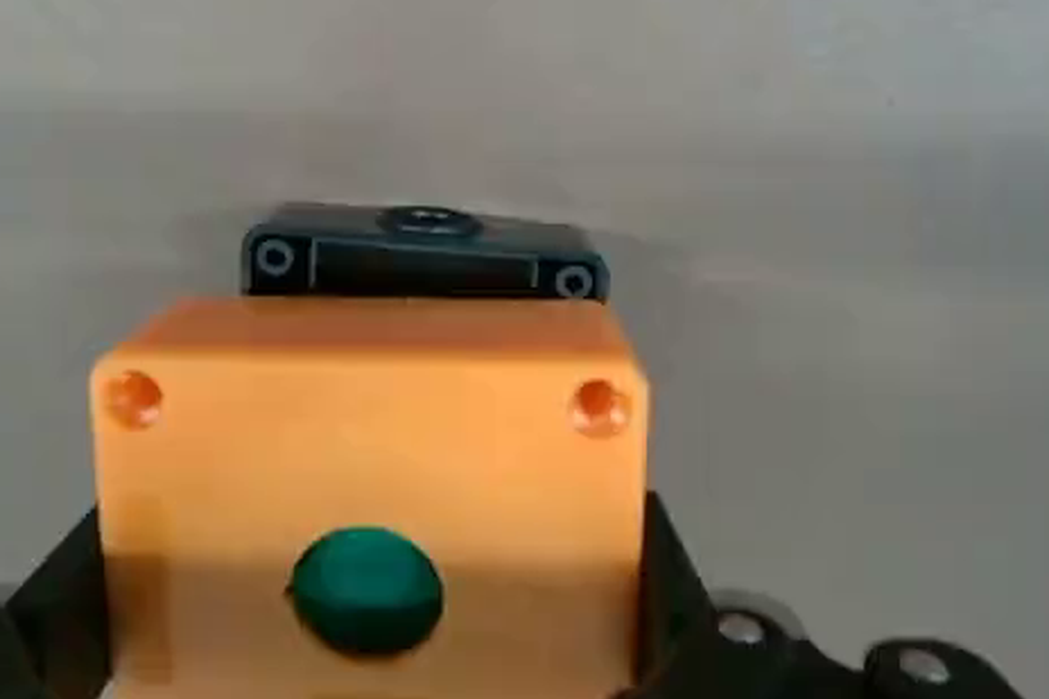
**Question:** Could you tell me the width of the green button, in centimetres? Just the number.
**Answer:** 2.1

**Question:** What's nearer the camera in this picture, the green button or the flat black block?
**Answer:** green button

